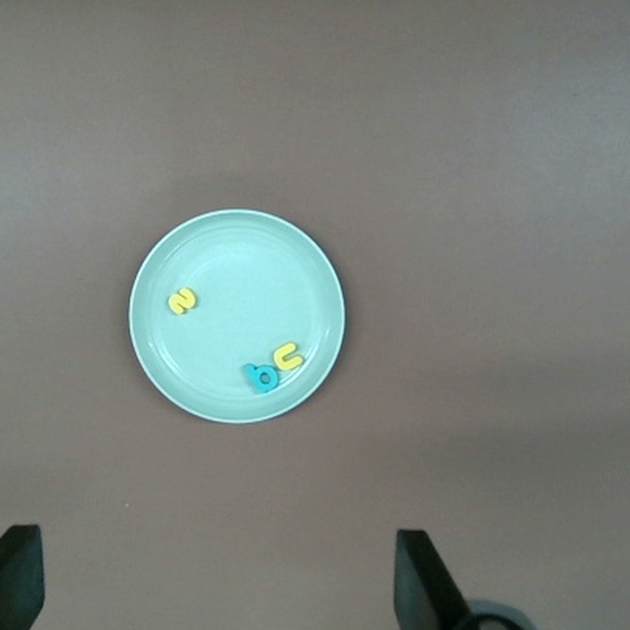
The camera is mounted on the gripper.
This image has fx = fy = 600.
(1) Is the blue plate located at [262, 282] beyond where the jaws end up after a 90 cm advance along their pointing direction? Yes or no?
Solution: no
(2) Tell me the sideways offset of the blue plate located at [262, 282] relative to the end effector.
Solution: right: 1.3 cm
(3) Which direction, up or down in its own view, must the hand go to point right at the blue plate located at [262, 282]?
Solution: up
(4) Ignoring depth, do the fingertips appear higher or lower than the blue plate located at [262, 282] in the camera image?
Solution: lower
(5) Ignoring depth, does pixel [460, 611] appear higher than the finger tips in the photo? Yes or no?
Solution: no
